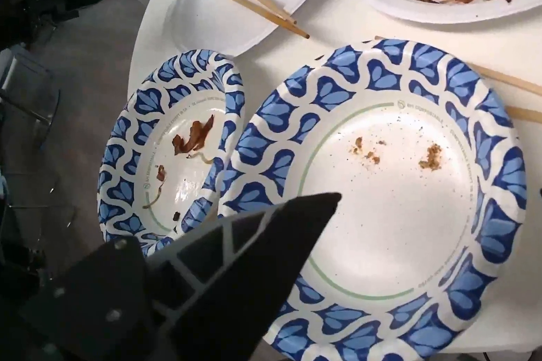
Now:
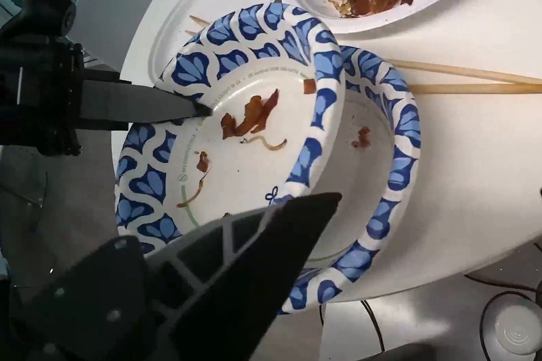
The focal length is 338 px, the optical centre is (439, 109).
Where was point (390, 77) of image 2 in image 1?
[490, 103]
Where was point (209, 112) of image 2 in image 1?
moved
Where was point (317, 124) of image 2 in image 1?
moved
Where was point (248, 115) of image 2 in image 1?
moved
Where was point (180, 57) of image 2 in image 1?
moved
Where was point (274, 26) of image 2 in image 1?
moved
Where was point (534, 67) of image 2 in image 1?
out of view
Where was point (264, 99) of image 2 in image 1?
moved
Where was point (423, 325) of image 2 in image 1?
hidden
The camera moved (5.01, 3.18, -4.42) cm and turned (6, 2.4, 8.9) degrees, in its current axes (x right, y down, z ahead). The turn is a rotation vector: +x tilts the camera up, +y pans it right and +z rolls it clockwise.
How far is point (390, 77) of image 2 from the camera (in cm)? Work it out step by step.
Match in image 1: (490, 103)
Lens distortion: small
With the camera's turn undone = (490, 103) rotated by (-6, -2.4, -8.9) degrees = (477, 132)
Parallax in x = 477 - 390 = 87 px
Pixels from centre = 477 - 439 = 38 px
Depth = (focal length * move right - pixels from centre * move ahead) / parallax = (338 * 5.01 - 38 * (-4.42)) / 87 = (1693.38 - (-167.96)) / 87 = 1861.34 / 87 = 21.4 cm
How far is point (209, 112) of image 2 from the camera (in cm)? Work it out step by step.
Match in image 1: it moved, so can't triangulate
Estimated depth ~ 23.7 cm
